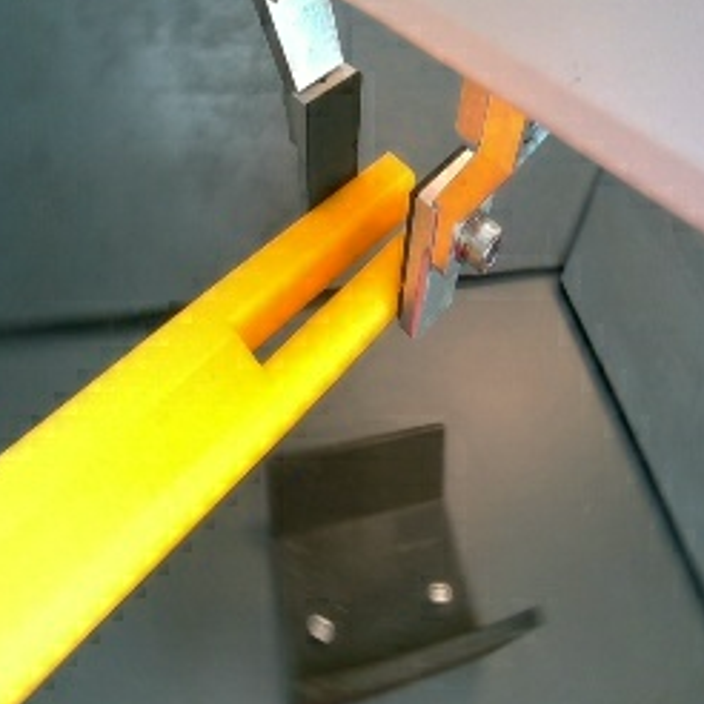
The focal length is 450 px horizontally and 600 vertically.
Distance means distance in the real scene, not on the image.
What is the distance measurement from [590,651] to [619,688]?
21 mm

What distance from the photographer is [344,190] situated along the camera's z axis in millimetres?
156

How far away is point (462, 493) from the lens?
32.3cm

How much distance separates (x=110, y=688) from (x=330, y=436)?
0.17 metres

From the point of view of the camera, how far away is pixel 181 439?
0.10 meters

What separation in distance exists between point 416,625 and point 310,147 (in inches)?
8.77

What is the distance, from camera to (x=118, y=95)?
318 mm

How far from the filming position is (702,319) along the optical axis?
13.87 inches

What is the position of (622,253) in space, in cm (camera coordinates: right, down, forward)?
(24.1, -6.6, 40.1)

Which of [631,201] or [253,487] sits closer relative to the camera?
[253,487]

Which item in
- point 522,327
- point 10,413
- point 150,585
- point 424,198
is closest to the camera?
point 424,198

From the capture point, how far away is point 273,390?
121mm

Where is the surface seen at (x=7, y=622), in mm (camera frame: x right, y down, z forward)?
(-64, 37, 81)

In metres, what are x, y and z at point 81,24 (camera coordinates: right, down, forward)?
(-0.189, -0.172, 0.306)

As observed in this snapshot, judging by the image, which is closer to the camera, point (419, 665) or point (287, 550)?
point (419, 665)

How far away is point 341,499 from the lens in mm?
289

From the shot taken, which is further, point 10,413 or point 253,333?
point 10,413

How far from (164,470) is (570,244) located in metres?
0.44

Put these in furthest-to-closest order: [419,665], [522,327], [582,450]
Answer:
[522,327]
[582,450]
[419,665]

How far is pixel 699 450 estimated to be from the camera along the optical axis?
33.3 cm

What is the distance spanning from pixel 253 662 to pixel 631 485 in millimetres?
293

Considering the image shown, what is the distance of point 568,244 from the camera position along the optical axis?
438 millimetres

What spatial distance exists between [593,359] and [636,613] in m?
0.16
